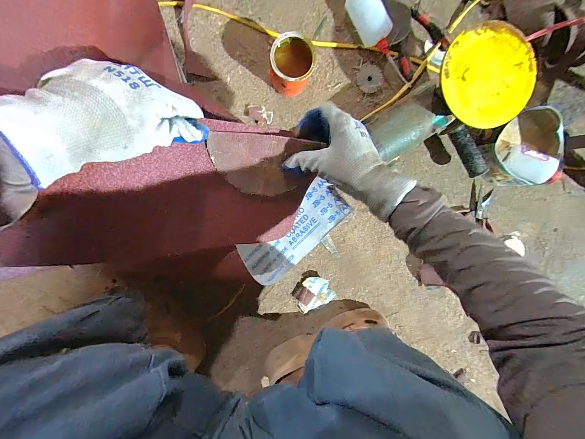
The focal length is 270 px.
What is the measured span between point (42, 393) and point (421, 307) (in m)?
0.618

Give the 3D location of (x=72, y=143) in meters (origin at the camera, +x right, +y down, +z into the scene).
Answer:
(-0.157, -0.054, 0.193)

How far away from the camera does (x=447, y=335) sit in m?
0.612

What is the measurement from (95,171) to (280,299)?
40.0 centimetres

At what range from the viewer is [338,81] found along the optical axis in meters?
0.512

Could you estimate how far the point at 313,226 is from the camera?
1.478ft

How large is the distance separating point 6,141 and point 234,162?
0.194 metres

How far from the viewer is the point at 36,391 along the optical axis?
165 millimetres

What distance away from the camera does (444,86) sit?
0.411 m

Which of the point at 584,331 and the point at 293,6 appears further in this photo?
the point at 293,6

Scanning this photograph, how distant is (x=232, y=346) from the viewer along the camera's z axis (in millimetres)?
552

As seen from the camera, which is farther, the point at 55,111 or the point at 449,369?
the point at 449,369

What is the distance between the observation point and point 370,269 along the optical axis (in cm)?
56.7

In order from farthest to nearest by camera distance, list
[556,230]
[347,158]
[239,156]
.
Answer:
[556,230] → [239,156] → [347,158]

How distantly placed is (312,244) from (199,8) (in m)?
0.452

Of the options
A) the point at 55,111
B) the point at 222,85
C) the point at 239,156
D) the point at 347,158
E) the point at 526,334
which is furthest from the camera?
the point at 222,85

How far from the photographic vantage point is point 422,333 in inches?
23.60

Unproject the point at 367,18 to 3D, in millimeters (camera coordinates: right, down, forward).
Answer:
(130, -348, 468)

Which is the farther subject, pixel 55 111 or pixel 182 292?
pixel 182 292

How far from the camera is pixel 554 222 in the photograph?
59.2 cm

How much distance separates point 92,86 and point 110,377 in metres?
0.224

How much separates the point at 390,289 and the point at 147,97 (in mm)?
546

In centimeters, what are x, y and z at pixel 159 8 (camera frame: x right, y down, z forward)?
(-22.7, -35.9, 46.0)
